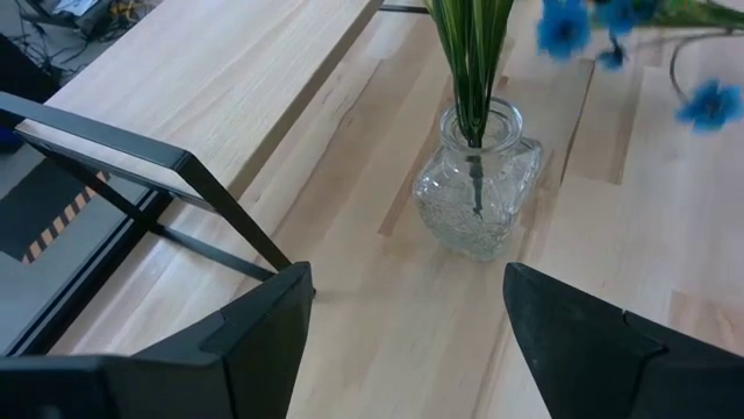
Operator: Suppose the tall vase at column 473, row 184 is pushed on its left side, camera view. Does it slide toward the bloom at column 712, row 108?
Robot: yes
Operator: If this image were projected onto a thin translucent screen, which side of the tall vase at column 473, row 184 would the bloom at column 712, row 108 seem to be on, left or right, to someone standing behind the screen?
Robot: left
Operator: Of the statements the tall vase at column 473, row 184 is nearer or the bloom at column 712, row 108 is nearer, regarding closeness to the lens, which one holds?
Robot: the tall vase is nearer
